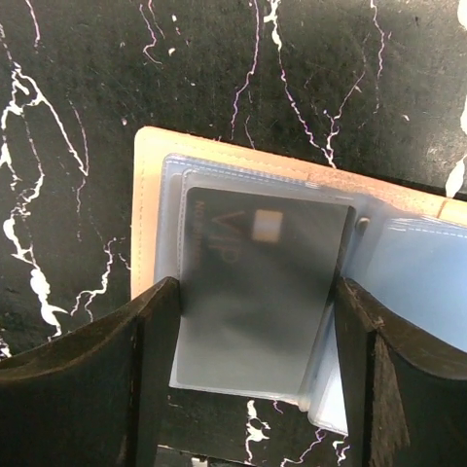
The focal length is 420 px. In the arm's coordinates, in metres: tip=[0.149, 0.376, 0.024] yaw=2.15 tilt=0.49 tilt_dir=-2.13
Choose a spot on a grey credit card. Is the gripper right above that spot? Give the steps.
Grey credit card: at (262, 253)
Where the gripper would land: (256, 287)
Gap right in the picture ~ 0.003 m
Gap up in the picture ~ 0.016 m
Picture right, in the arm's axes = (cos(yaw), sin(yaw)) = (cos(2.15), sin(2.15)) = (-0.547, 0.837)
Picture up, in the arm's axes = (-sin(yaw), cos(yaw)) = (-0.837, -0.547)
Move = gap right * picture right + gap up * picture up = 0.003 * (-0.547, 0.837) + 0.016 * (-0.837, -0.547) = (-0.015, -0.006) m
New position = tip + move = (0.149, 0.376) + (-0.015, -0.006) = (0.134, 0.370) m
Length of the move = sqrt((-0.015)**2 + (-0.006)**2) = 0.016 m
Lined up (within 0.02 m)? 0.016 < 0.02, so yes
